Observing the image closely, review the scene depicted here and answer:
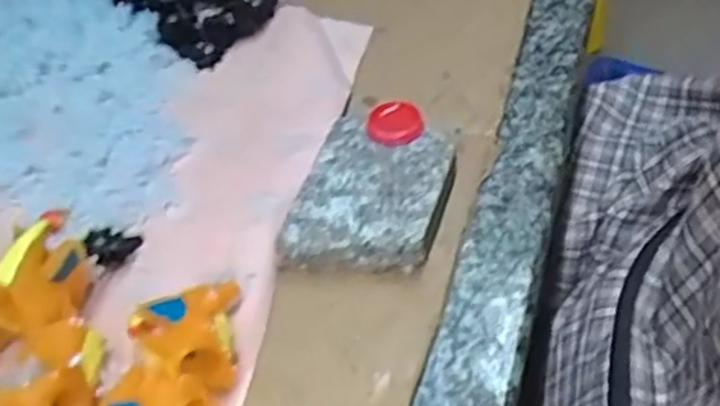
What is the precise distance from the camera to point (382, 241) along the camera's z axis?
303 mm

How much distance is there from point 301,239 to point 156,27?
185mm

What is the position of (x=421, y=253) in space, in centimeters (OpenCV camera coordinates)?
(2.6, 2.1, 31.1)

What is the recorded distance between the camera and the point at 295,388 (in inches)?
10.96

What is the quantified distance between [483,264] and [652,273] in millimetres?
94

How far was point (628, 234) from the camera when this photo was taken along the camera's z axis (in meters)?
0.429

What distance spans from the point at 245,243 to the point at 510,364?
123mm

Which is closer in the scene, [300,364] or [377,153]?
[300,364]

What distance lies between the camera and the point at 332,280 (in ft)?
1.026

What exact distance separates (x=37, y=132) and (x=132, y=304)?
12.3cm

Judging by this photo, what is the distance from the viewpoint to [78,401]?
0.861ft

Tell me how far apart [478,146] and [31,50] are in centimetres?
25.3

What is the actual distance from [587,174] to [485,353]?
211 millimetres

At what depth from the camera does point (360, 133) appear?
34.2 centimetres

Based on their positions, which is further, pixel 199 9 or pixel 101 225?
pixel 199 9

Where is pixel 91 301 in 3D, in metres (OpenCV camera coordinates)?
(-0.114, 0.042, 0.314)

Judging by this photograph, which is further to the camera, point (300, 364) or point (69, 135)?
point (69, 135)

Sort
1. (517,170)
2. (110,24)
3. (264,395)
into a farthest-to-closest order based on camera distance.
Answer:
(110,24), (517,170), (264,395)

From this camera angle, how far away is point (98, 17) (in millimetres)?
422

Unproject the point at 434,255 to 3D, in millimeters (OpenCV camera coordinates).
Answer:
(32, 23, 319)

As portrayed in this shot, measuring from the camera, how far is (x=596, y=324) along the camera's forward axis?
1.224 feet

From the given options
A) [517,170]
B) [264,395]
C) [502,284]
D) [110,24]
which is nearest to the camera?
[264,395]

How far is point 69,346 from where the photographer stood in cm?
26.4
